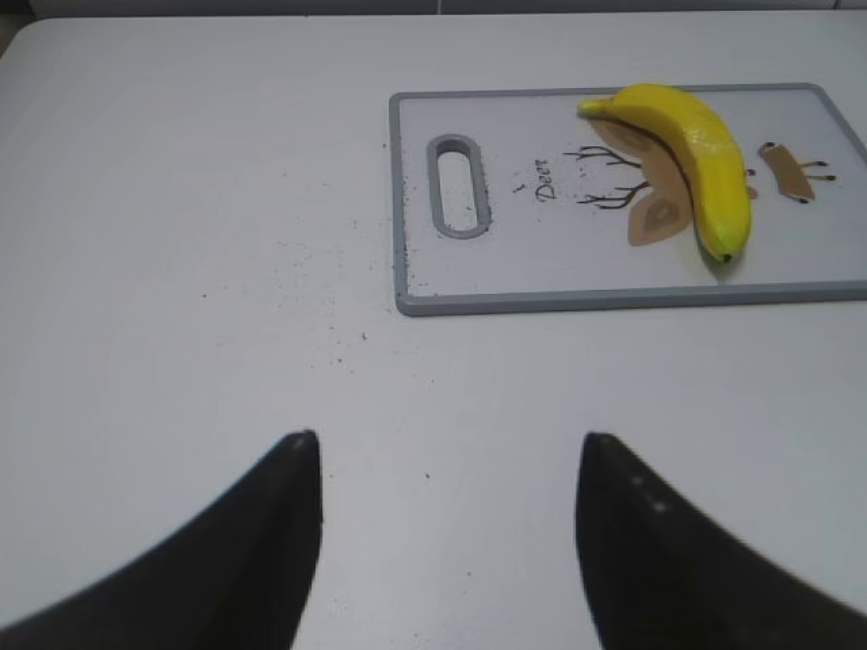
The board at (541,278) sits 0.33 meters from the gripper's fingertips.
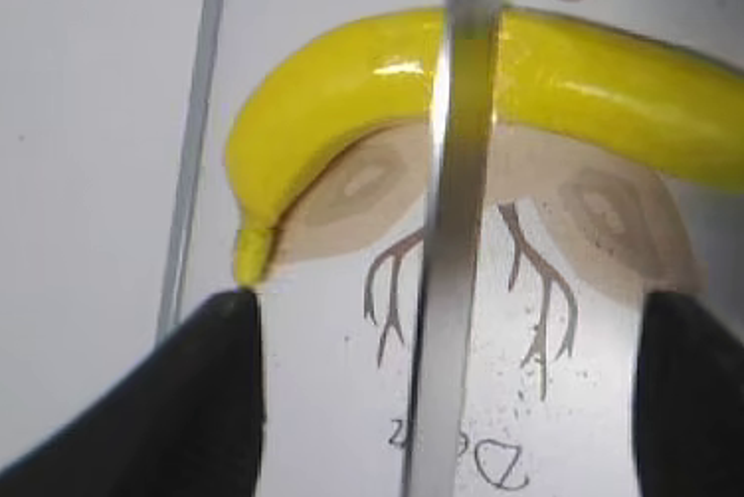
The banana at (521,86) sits 0.16 meters from the gripper's fingertips.
